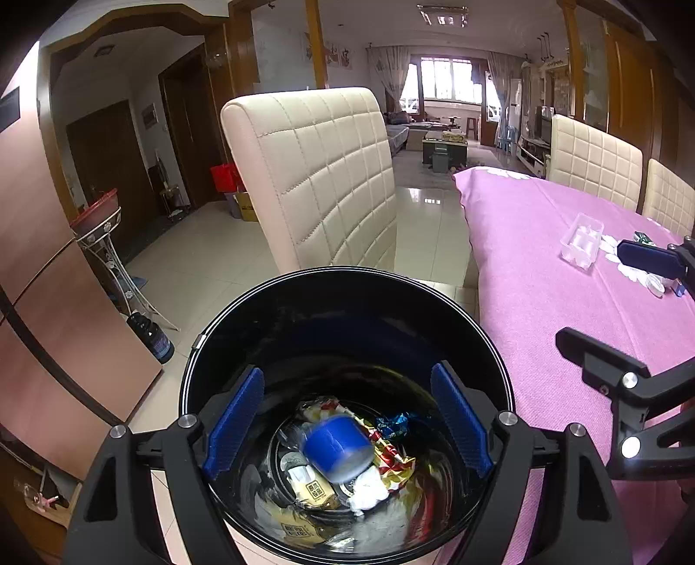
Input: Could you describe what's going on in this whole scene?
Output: A gripper with blue pads is held over a round black bin with some wrappers and a blue object inside, next to a dining table with a pink cloth. Cream padded chairs stand around the table. Behind them, a tiled floor leads to a living area with a bright window and curtains.
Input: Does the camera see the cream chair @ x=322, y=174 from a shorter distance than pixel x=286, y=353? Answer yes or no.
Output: No.
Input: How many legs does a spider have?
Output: A spider has eight legs.
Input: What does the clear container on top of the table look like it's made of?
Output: Clear plastic
